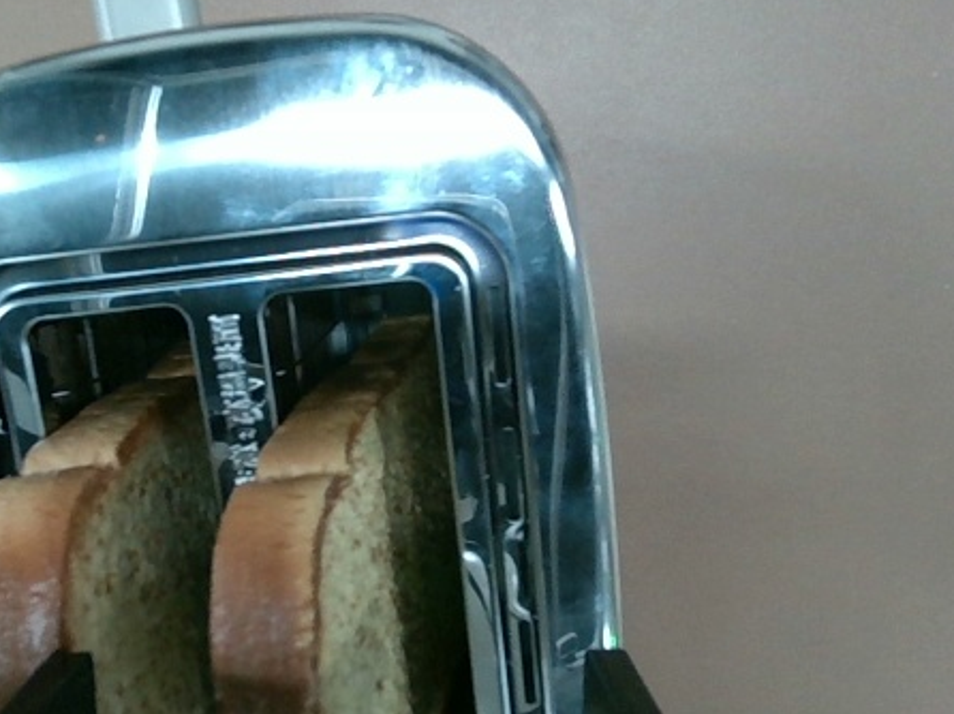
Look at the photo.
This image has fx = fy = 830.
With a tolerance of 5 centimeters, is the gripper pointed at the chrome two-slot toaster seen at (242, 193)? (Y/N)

N

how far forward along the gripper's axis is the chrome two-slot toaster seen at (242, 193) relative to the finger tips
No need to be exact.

1 centimeter

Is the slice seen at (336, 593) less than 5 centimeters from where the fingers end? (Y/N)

Y

